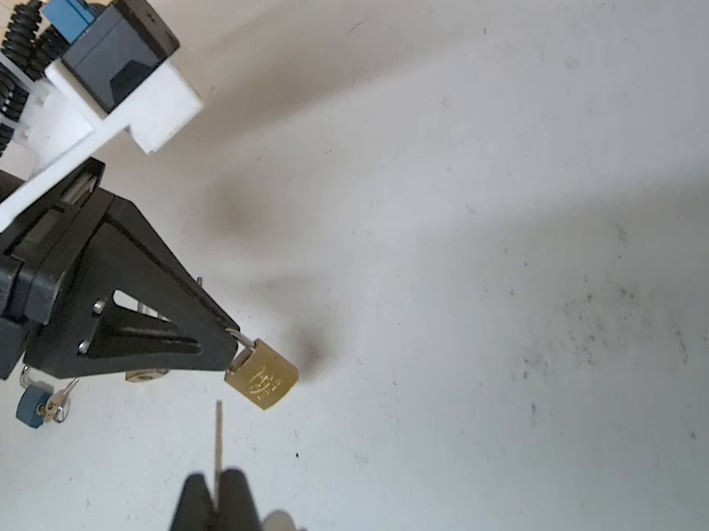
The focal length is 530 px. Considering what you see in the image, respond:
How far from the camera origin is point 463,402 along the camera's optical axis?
9.36 inches

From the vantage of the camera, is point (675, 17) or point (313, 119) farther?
point (313, 119)

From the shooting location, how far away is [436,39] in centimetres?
30.0

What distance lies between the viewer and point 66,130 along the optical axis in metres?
0.172

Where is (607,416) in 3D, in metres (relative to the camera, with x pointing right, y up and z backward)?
(0.081, -0.046, -0.216)

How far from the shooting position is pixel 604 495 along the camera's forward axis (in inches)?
8.26

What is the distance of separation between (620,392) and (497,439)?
4.3 centimetres

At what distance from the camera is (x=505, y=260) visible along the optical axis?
0.248 metres

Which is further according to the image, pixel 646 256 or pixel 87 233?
pixel 646 256

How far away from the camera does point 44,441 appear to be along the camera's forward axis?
35.6 centimetres

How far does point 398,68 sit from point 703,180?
146 mm

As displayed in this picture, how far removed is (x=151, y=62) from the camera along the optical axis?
0.159 m

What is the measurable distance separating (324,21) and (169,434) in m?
0.264

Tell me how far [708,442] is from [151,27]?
0.700 ft

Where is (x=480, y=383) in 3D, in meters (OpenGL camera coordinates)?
(0.046, -0.042, -0.237)

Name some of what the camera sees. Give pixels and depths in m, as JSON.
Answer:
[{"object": "padlock", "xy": [261, 377], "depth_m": 0.242}, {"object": "thin silver key", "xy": [219, 434], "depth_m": 0.279}]

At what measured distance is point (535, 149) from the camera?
0.840 ft

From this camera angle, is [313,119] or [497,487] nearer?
[497,487]
